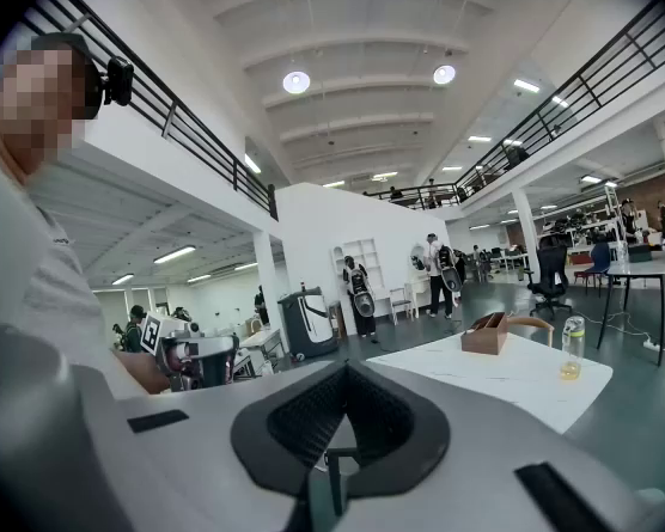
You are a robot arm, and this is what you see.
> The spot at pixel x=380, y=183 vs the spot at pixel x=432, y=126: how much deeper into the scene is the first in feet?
10.1 feet
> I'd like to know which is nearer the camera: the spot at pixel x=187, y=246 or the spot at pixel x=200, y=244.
the spot at pixel x=187, y=246
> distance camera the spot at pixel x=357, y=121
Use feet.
16.4 feet
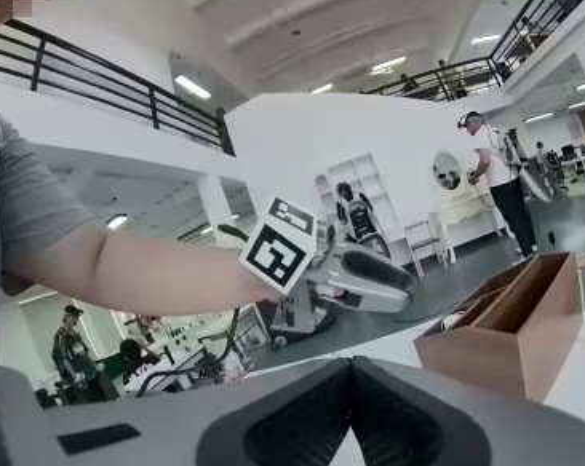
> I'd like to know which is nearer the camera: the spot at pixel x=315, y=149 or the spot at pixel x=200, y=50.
the spot at pixel x=315, y=149
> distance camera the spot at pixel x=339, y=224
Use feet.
11.2 feet
